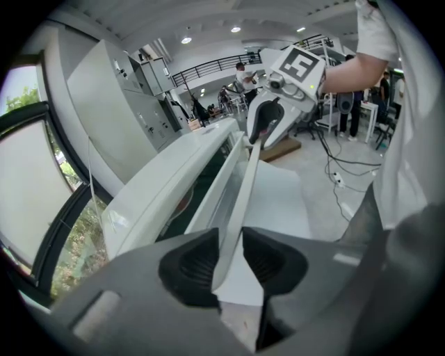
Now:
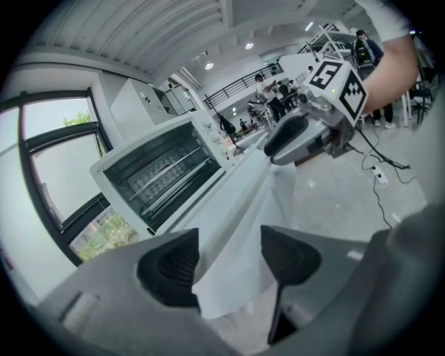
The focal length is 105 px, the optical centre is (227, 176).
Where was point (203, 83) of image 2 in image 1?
[174, 57]
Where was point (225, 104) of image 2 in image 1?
[195, 84]
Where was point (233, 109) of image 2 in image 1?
[202, 90]
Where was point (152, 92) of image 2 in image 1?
[128, 63]
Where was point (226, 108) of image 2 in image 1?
[195, 87]
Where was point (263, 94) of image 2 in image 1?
[242, 84]
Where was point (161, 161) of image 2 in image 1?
hidden
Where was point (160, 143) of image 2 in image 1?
hidden
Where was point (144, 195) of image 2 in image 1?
hidden
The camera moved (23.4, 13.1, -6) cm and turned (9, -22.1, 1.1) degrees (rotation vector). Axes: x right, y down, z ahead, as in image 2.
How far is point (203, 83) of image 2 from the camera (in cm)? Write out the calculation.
In image 1: (174, 57)
Lens distortion: too large to triangulate
Estimated depth ~ 483.9 cm
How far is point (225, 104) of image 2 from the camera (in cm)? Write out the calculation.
In image 1: (195, 84)
Lens distortion: too large to triangulate
Estimated depth ~ 548.4 cm
